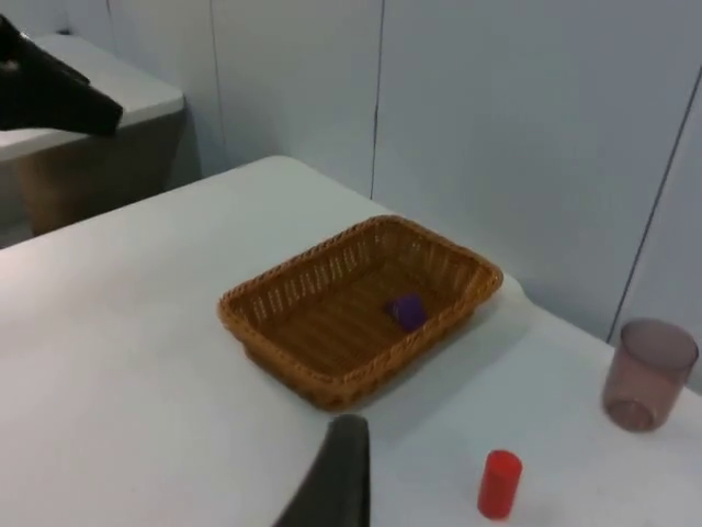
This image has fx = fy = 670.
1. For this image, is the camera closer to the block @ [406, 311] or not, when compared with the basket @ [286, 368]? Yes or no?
No
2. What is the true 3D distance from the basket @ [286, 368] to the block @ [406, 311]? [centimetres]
19.0 centimetres
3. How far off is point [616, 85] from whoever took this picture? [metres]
0.689 metres
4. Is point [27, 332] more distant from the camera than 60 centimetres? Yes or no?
Yes
